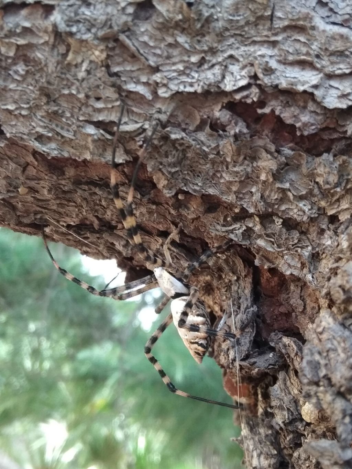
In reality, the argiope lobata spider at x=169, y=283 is 36 millimeters wide.
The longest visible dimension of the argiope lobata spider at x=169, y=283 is 76 millimeters.
